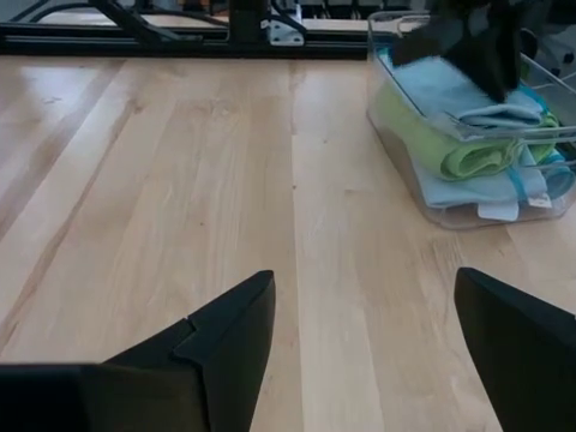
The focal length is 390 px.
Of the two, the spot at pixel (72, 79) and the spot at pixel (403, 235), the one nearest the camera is the spot at pixel (403, 235).
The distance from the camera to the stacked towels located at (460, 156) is 321 mm.
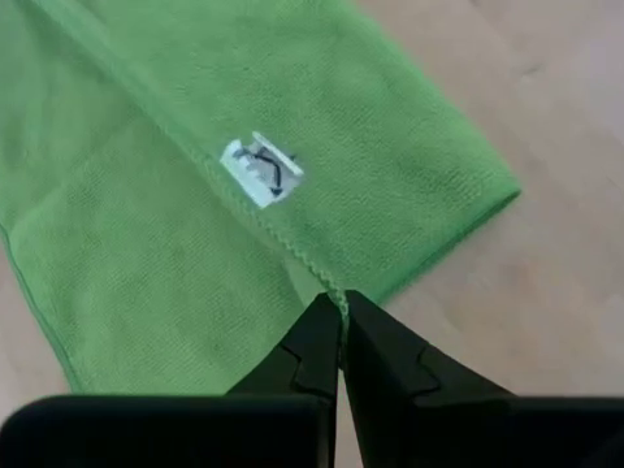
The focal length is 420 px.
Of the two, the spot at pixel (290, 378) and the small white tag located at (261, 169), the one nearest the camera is the spot at pixel (290, 378).
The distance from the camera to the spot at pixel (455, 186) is 169 mm.
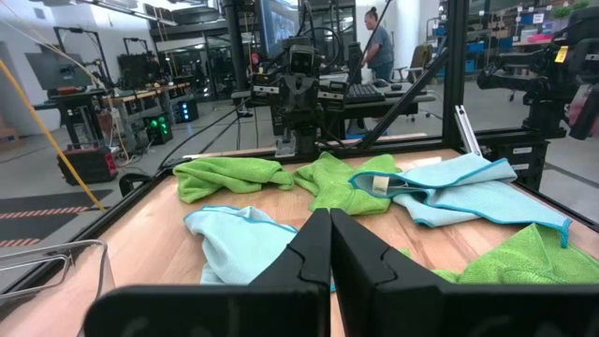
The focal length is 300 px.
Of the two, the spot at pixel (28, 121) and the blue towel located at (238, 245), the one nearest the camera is the blue towel located at (238, 245).
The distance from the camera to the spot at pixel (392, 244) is 409 mm.
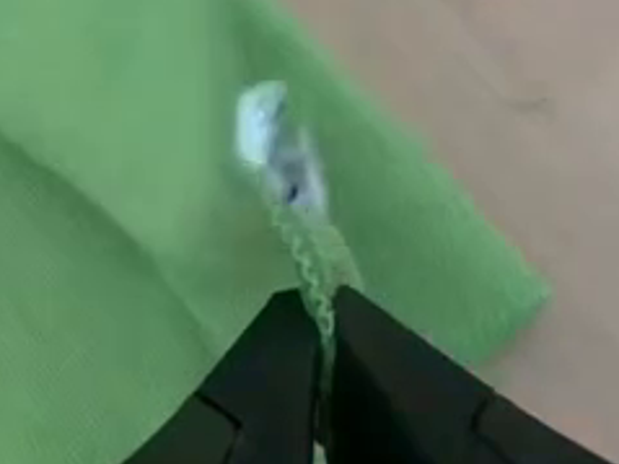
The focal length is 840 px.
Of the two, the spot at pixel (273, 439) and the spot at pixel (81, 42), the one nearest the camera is the spot at pixel (273, 439).
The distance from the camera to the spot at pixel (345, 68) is 215 mm.
